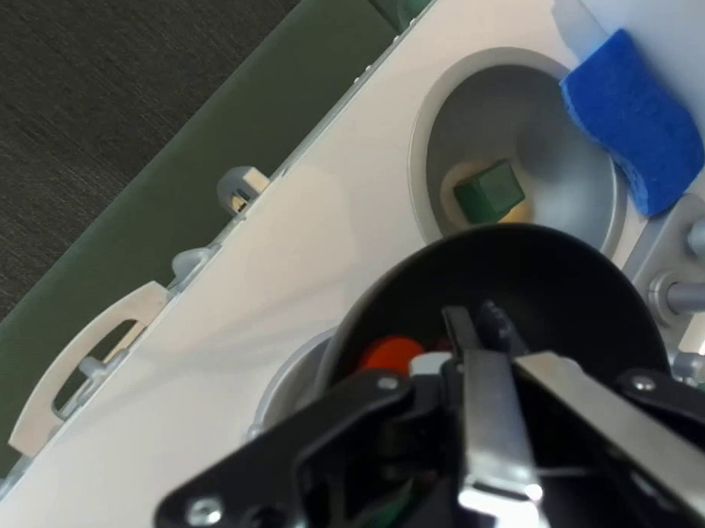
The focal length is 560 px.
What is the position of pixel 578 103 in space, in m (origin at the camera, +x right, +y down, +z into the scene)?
(0.141, -0.100, 0.342)

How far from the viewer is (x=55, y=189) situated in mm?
1006

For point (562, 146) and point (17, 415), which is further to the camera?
point (17, 415)

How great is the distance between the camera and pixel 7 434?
604mm

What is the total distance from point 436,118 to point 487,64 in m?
0.050

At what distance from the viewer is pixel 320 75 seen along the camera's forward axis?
2.442ft

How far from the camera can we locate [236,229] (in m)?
0.277

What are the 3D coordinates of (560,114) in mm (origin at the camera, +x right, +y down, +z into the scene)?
(137, -99, 364)

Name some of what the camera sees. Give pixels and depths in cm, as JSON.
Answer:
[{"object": "green block", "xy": [488, 190], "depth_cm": 37.4}, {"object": "blue sponge", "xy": [635, 120], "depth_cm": 34.7}, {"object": "sink", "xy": [563, 173], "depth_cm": 38.6}]

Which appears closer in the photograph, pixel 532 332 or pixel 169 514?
pixel 169 514

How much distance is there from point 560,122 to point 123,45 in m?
0.938

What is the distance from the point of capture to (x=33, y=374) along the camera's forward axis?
0.615 m

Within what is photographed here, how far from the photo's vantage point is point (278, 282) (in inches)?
11.05

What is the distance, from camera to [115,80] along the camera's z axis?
3.432 ft

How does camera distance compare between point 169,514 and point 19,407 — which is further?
point 19,407

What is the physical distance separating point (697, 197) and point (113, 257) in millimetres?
577

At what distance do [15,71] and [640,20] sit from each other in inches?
39.65

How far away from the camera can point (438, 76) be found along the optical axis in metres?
0.320
